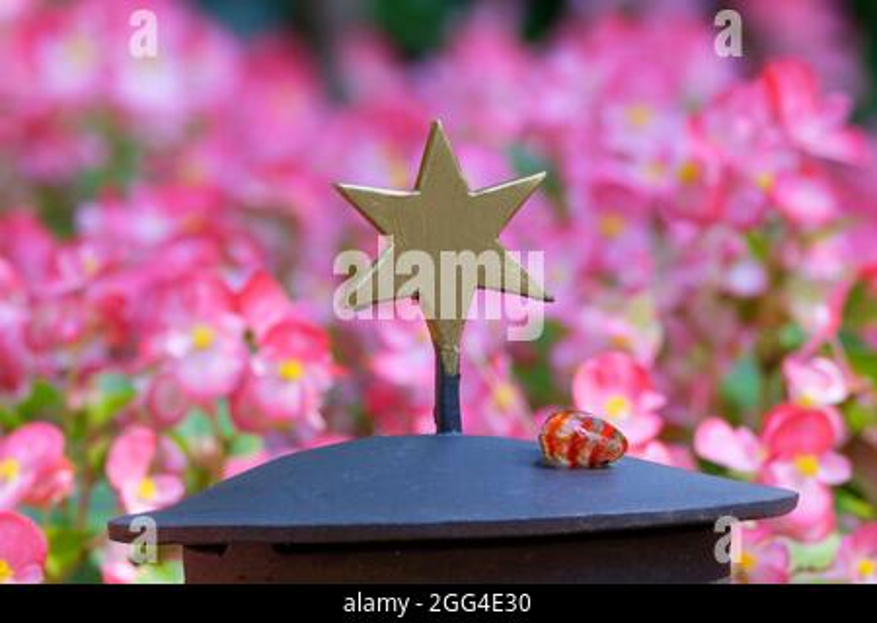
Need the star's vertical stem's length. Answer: 19mm
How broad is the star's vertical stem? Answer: 5mm
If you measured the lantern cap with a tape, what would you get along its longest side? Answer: 139mm
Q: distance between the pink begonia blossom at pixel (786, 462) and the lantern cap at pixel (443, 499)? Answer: 153mm
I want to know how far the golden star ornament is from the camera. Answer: 609mm
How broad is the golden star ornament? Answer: 49mm
